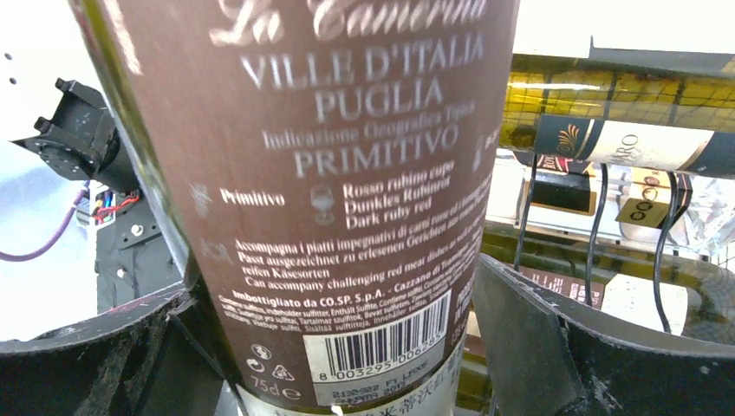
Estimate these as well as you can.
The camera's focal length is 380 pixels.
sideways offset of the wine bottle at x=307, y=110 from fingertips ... left by 0.4 cm
